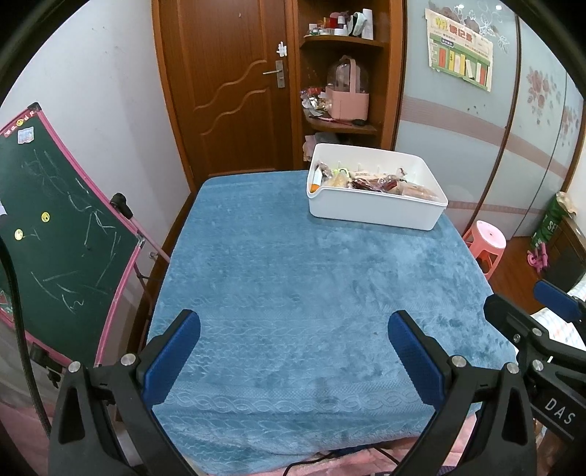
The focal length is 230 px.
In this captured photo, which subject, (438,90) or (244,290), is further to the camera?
(438,90)

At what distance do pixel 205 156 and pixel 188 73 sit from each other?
65.3cm

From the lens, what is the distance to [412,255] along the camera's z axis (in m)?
0.41

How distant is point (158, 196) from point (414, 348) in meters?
1.48

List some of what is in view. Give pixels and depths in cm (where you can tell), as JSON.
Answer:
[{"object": "white plastic bin", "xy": [374, 214], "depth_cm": 45.0}, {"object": "corner shelf", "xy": [347, 127], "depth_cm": 86.1}, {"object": "green chalkboard easel", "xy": [62, 249]}, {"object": "blue-covered table", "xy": [286, 278], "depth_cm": 38.4}, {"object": "wooden door", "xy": [227, 84], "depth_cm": 111.2}]

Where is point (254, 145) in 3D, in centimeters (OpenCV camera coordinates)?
(-25.6, -72.0, 145.0)

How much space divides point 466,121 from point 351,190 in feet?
2.96

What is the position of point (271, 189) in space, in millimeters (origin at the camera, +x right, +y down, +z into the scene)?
(-52, -153, 574)

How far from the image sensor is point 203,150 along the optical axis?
145.0 centimetres

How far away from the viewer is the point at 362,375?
265 millimetres

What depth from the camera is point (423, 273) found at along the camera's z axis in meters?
0.37

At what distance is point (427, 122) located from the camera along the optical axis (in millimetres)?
738

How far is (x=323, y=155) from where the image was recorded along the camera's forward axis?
1.982 feet

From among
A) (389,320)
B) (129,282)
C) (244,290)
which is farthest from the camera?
(129,282)

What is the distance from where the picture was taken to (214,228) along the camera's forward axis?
0.48m

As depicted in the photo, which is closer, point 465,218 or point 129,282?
point 129,282

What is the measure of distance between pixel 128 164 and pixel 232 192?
79.8 cm

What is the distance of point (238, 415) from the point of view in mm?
231
